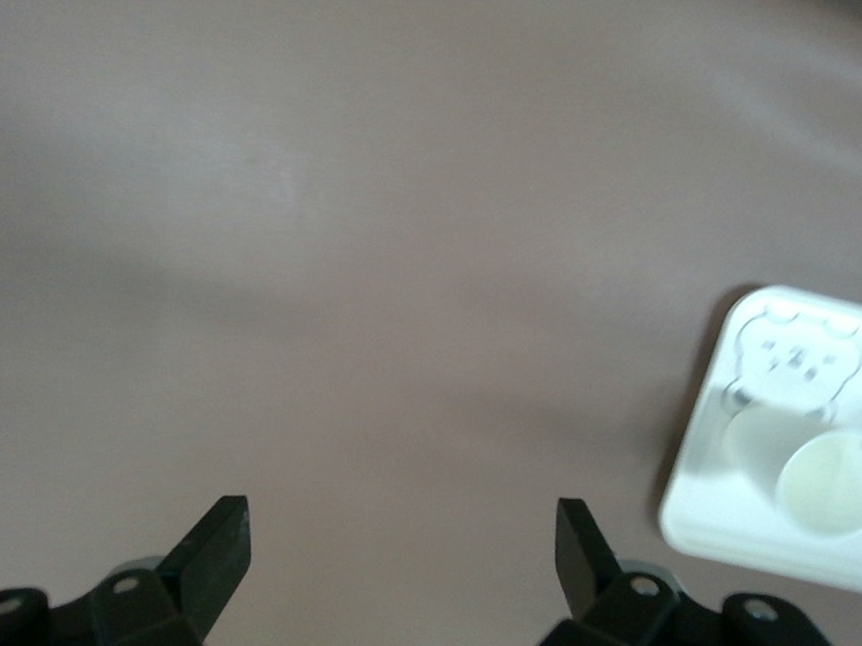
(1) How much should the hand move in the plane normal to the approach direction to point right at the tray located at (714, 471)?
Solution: Right: 23.3 cm and down: 7.3 cm.
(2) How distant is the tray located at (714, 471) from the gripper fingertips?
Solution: 34.5 cm.
